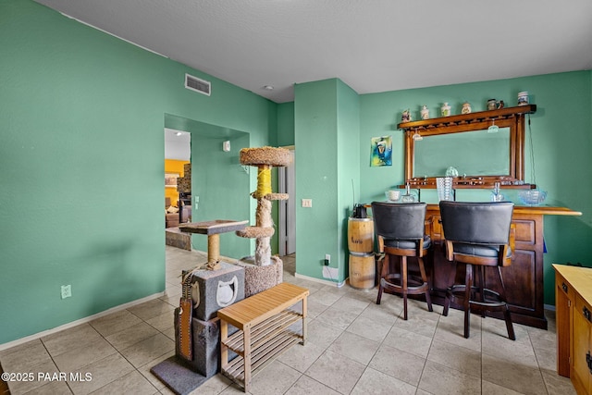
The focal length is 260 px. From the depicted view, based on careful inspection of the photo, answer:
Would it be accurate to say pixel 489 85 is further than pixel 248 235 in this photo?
Yes

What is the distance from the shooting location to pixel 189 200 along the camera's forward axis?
282 inches

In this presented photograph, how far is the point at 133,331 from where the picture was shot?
7.59 ft

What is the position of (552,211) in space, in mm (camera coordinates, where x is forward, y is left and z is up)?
(2346, -2285, -123)

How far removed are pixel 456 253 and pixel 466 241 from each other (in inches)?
7.4

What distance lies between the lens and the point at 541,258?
2.43 m

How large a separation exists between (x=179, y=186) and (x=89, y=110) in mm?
5247

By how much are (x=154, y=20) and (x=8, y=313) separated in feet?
8.72

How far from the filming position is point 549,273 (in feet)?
9.91

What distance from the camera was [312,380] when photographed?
68.5 inches

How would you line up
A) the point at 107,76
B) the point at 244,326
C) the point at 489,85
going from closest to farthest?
1. the point at 244,326
2. the point at 107,76
3. the point at 489,85

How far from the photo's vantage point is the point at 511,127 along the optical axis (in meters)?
3.19

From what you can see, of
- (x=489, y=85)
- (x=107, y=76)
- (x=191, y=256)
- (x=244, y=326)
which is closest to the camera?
(x=244, y=326)

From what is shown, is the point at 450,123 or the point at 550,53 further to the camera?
the point at 450,123

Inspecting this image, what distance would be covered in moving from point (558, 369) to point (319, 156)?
2.85 meters

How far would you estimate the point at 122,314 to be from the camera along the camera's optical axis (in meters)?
2.60

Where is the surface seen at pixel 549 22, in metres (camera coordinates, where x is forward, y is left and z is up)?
(2.20, -2.12, 1.46)

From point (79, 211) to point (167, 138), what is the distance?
490 cm

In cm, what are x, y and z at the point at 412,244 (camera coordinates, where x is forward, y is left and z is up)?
(259, -114, -46)

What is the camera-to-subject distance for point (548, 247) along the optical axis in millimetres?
3045

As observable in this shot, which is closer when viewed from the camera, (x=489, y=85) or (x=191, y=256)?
(x=489, y=85)

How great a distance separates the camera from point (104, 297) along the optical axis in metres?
2.59

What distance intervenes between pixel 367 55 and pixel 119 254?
3.34 meters
